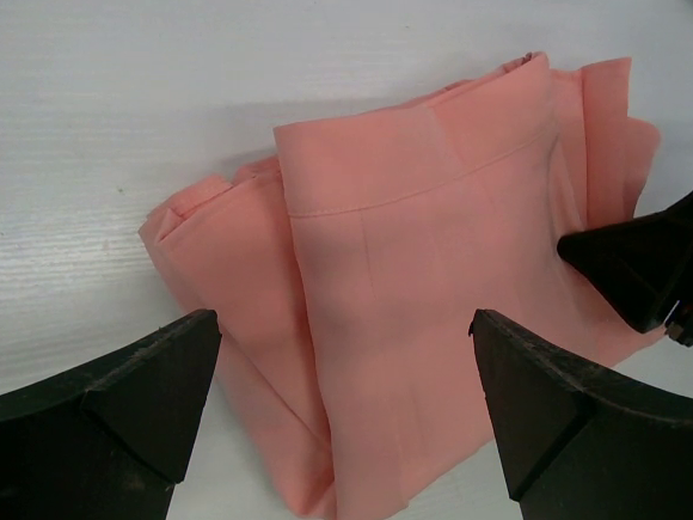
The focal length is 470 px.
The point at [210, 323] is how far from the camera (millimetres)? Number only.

144

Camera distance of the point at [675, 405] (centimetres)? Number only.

7.0

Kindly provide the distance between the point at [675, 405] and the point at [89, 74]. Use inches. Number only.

10.1

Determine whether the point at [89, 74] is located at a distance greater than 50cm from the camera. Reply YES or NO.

NO

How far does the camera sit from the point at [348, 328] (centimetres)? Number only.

20.8

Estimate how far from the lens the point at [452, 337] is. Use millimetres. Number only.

249

